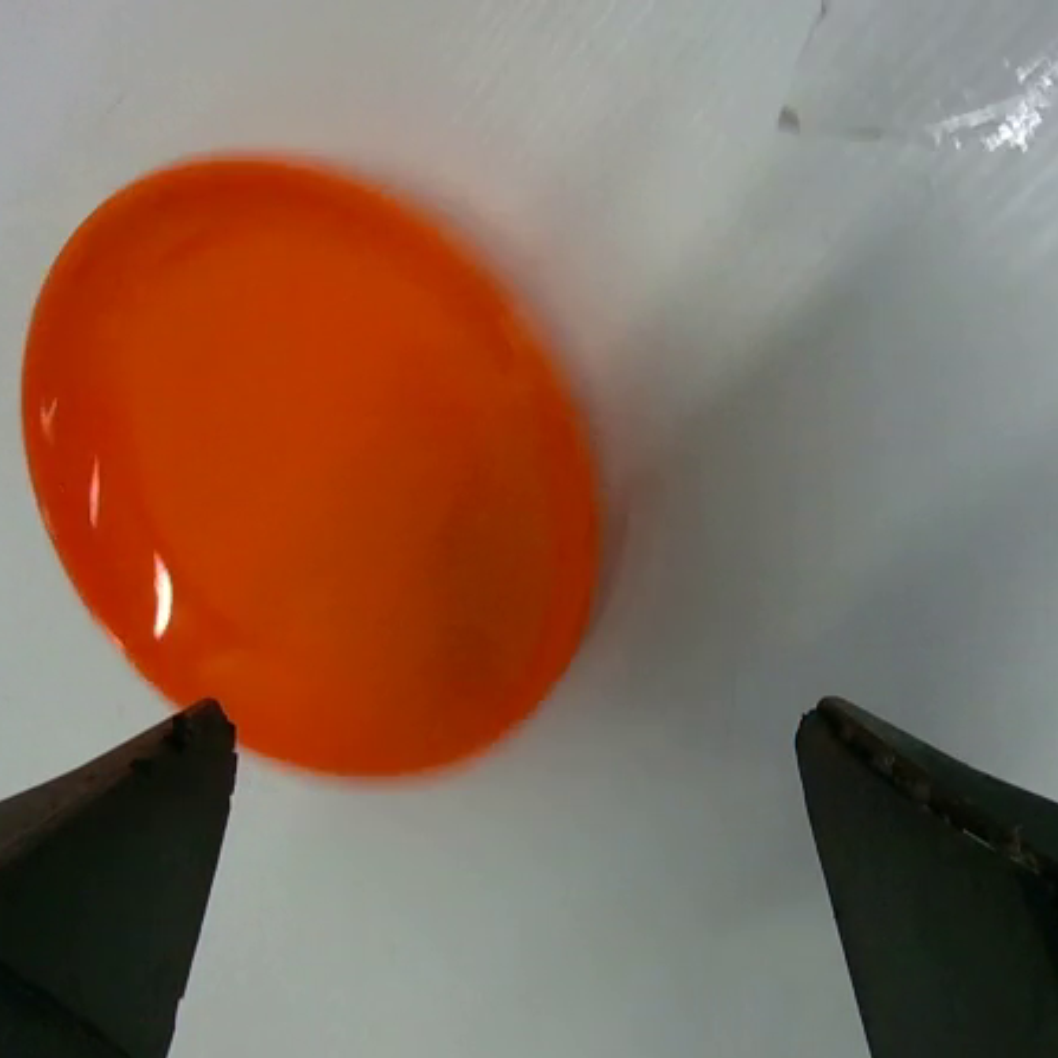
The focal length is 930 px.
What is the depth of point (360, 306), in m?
0.206
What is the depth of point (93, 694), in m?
0.283
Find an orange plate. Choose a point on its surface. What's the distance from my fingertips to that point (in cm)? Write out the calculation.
Where the fingertips would meet: at (512, 720), depth ~ 14.9 cm
Orange plate: at (306, 443), depth ~ 22.4 cm
Forward = object depth - fingertip depth = 22.4 - 14.9 = 7.5 cm
Right of the fingertips ~ -5.1 cm
Down from the fingertips ~ -5.5 cm
Straight-line distance = sqrt(forward**2 + right**2 + down**2) = sqrt(7.5**2 + (-5.1)**2 + (-5.5)**2) = 10.6 cm
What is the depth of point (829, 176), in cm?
17.4
